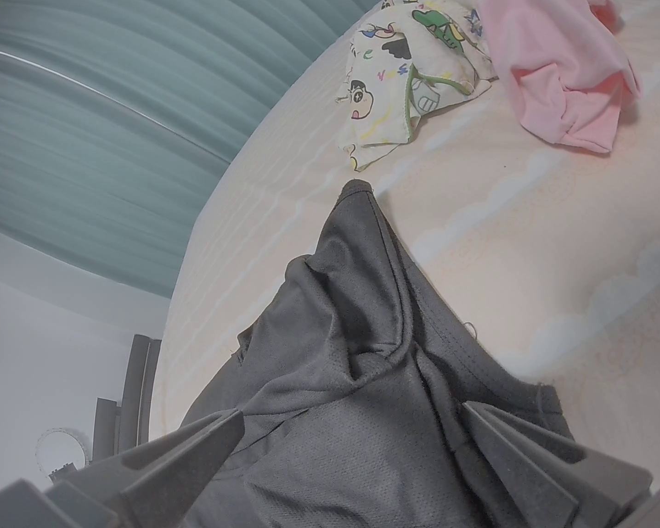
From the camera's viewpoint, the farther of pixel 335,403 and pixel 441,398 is pixel 335,403.
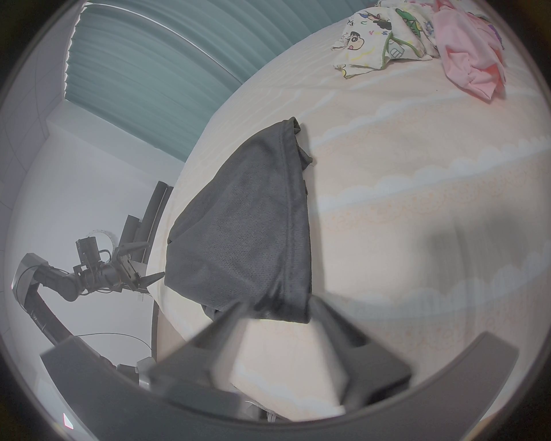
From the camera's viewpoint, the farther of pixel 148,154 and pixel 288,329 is pixel 148,154.
